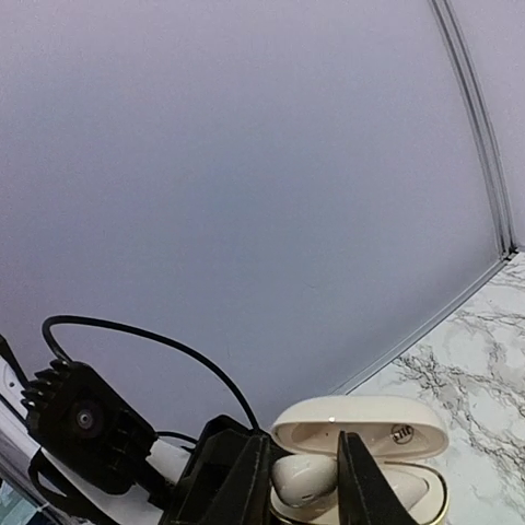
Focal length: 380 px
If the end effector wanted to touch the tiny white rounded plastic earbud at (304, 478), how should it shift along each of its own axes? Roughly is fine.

Estimate: 0cm left, 0cm down and 1cm back.

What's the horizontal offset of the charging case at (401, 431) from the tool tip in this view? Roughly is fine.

Roughly 3cm right.

